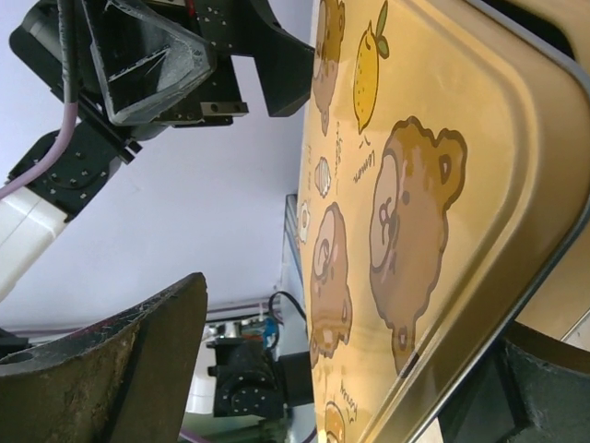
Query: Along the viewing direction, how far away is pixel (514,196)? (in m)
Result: 0.06 meters
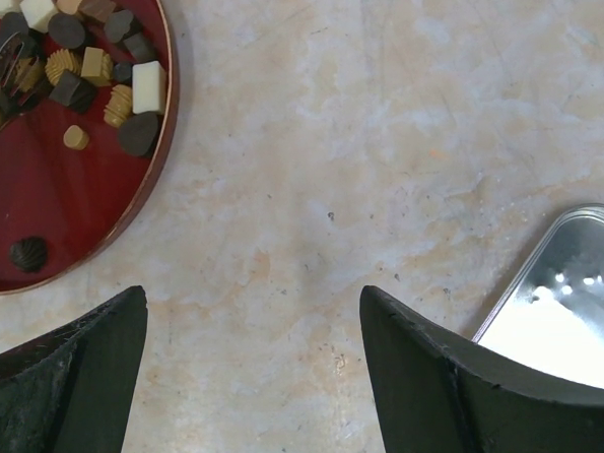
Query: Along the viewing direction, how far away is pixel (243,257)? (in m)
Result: 0.30 meters
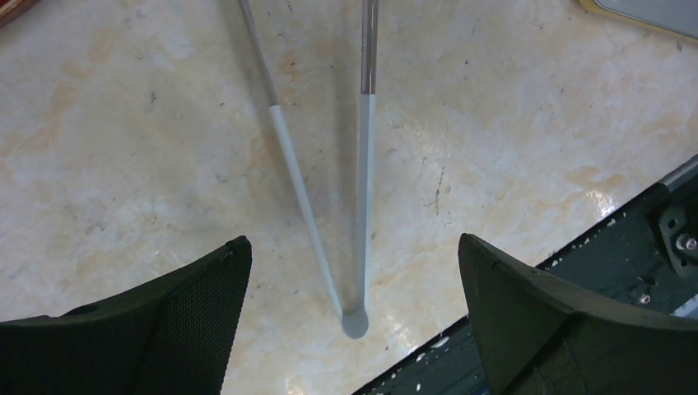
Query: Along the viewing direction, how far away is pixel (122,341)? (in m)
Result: 0.07 meters
